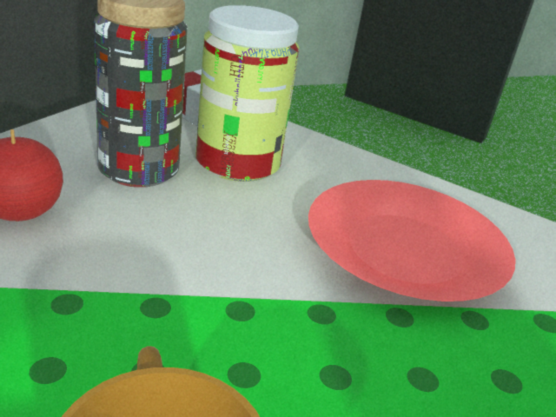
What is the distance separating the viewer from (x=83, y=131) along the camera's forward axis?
0.598 m

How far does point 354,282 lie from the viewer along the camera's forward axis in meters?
0.455

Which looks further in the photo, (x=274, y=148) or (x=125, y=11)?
(x=274, y=148)

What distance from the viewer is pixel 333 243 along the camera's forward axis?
0.470m

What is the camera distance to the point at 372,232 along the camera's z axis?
0.508 meters

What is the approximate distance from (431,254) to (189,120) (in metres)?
0.295

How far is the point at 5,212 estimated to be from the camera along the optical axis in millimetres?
436

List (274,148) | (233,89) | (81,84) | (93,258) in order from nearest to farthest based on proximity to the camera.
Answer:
1. (93,258)
2. (233,89)
3. (274,148)
4. (81,84)

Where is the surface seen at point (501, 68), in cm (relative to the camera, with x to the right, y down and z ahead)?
(94.1, -59.0, 258.8)

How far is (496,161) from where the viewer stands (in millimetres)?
2631

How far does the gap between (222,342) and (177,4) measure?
253 millimetres

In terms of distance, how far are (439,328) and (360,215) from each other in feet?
0.438

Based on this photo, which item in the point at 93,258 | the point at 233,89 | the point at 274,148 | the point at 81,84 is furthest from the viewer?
the point at 81,84

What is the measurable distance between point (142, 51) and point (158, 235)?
0.138m

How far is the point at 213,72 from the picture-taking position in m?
0.509

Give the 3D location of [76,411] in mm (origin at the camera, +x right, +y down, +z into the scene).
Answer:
(-75, 76, 230)

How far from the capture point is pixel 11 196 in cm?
42.8

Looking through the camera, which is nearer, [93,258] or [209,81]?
[93,258]

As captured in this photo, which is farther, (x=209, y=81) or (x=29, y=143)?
(x=209, y=81)

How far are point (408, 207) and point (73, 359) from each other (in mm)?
311

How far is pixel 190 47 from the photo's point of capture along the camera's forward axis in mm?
2724

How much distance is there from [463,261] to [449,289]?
5.5 cm

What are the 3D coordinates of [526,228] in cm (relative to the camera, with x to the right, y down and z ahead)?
(22.5, 1.8, 55.6)
